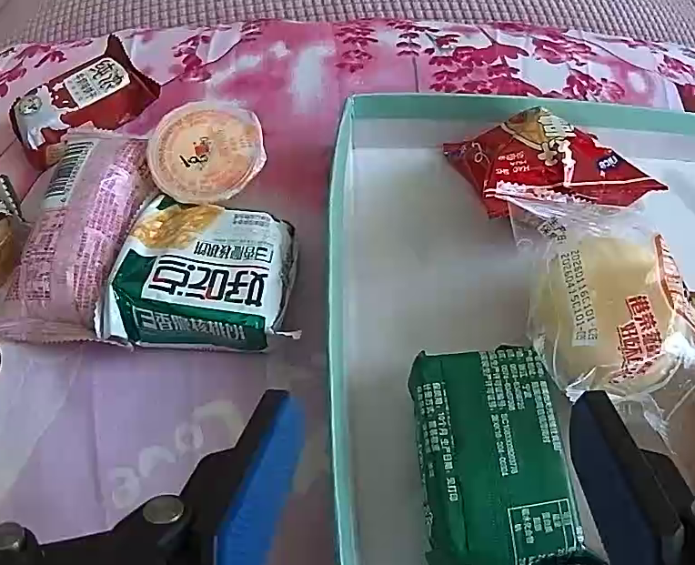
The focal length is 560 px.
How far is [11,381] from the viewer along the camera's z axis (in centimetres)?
19.5

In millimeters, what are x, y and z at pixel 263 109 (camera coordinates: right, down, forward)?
(-45, -88, 276)

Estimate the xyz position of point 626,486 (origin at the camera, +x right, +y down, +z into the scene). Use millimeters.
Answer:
(45, 34, 80)

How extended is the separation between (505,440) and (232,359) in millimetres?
101

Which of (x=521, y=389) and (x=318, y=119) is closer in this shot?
(x=521, y=389)

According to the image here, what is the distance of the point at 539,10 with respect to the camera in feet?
1.14

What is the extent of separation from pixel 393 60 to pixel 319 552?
0.815 ft

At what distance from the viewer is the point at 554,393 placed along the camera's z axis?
0.16 metres

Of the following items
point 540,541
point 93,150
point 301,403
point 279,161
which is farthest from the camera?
point 279,161

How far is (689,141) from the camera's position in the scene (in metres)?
0.25

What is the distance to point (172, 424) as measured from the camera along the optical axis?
7.39 inches

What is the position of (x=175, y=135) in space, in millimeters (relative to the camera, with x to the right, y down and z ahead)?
(-73, -60, 219)

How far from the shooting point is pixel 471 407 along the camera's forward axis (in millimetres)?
162

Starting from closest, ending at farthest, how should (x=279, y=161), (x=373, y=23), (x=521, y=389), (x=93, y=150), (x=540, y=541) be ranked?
(x=540, y=541)
(x=521, y=389)
(x=93, y=150)
(x=279, y=161)
(x=373, y=23)

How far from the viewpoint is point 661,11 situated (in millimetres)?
358

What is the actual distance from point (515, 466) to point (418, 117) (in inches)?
6.38

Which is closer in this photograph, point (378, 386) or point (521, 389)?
point (521, 389)

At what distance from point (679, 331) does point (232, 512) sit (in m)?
0.13

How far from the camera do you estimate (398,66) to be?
29.0 cm

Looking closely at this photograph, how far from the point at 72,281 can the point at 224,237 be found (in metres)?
0.06

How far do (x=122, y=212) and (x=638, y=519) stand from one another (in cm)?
20.4

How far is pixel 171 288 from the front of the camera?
185 mm

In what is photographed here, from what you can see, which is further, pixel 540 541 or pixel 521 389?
pixel 521 389
